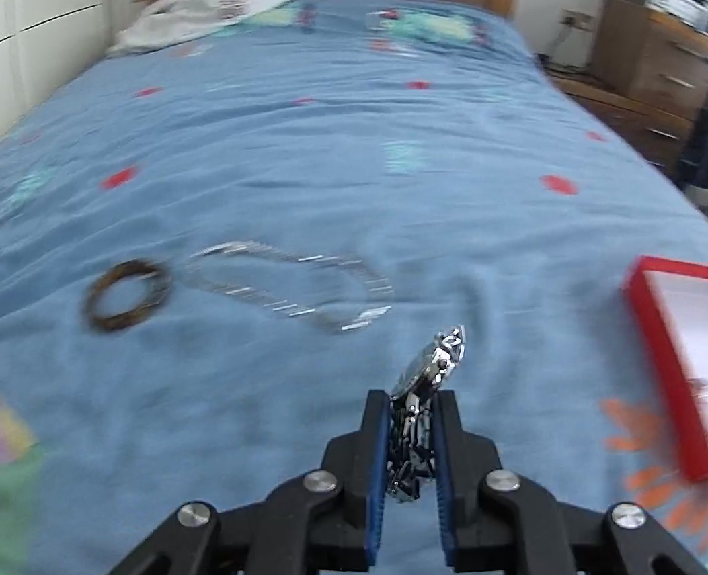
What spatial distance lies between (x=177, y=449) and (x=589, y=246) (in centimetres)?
40.6

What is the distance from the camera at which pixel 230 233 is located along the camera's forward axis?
356 mm

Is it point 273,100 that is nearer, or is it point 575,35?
point 273,100

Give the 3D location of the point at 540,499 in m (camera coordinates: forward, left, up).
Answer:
(0.063, -0.033, -0.040)

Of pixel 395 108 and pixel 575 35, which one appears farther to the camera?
pixel 575 35

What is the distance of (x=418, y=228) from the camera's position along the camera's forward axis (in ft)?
1.226

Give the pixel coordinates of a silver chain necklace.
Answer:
(298, 284)

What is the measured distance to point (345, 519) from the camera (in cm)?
6.9

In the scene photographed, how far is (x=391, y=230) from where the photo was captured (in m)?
0.369

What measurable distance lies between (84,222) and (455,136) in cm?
48.9

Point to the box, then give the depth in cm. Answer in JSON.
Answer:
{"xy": [659, 324], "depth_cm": 26.6}

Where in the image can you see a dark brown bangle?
(124,293)

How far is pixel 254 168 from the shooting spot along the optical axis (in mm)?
440

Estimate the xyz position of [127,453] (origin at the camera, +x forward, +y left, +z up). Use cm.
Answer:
(21.7, 14.6, -10.1)

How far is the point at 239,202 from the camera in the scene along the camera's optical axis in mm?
390

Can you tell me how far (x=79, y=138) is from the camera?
1.760ft

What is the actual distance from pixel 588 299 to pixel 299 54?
85.5 centimetres

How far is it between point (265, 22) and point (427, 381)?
1.334 m

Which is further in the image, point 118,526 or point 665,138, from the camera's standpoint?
point 665,138

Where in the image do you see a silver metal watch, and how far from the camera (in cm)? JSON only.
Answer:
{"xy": [426, 371], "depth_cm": 11.7}

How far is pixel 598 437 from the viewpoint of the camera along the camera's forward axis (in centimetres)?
22.2
